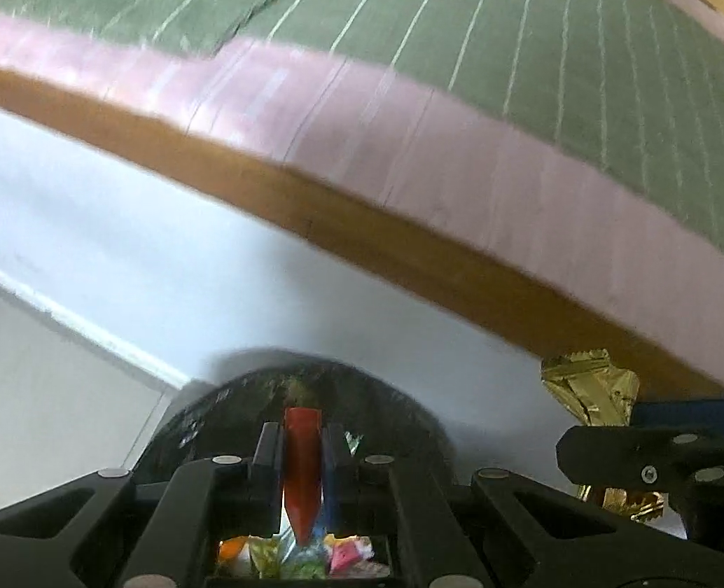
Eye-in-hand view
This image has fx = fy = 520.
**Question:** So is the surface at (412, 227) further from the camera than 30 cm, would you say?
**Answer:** no

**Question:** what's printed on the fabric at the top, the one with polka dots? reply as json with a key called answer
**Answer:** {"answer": "it doesn't have polka dots, it has thin pale stripes on green with a pink border"}

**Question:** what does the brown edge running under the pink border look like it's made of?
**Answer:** wood, by the look of it

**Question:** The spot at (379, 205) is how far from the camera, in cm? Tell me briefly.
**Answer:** Its depth is about 20.8 cm.

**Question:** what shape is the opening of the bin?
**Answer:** round

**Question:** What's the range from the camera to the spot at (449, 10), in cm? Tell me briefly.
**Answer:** 28.1 cm.

